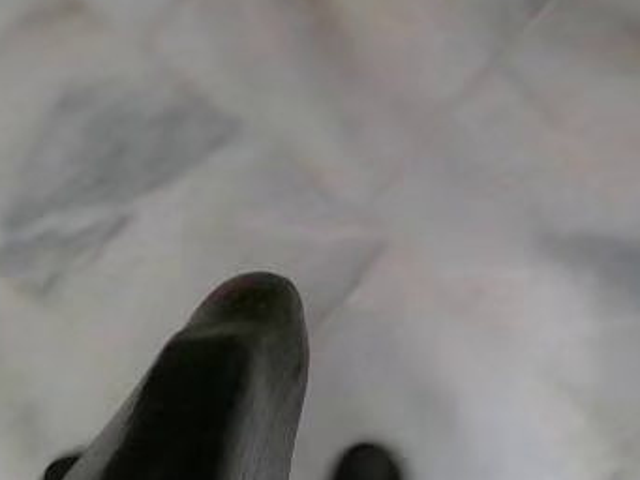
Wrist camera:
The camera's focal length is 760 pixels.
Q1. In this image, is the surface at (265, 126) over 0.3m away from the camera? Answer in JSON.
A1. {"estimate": true}

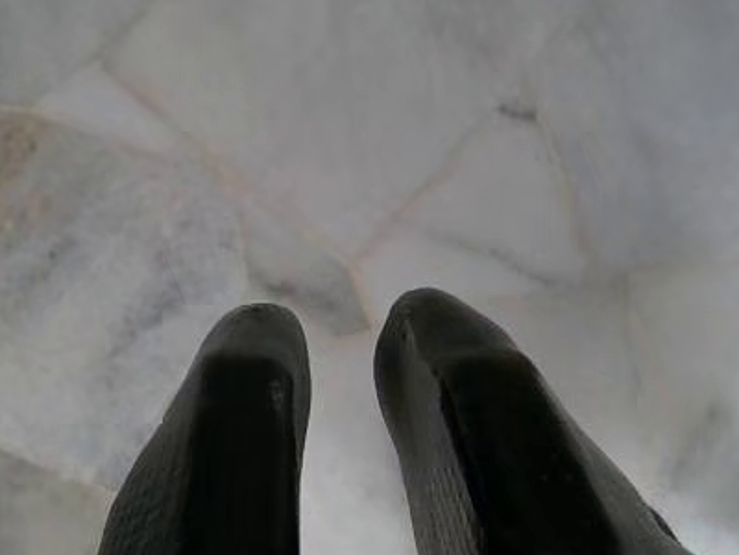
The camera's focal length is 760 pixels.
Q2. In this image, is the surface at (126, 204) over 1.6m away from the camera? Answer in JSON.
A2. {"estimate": false}

